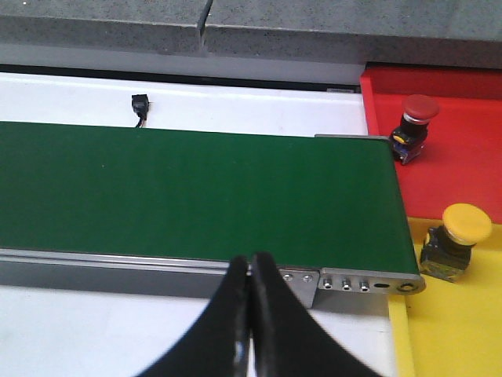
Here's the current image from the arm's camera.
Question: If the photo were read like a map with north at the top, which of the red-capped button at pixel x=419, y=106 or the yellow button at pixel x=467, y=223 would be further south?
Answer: the yellow button

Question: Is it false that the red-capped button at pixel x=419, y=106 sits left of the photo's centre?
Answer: yes

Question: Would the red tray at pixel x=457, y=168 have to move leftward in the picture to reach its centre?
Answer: yes

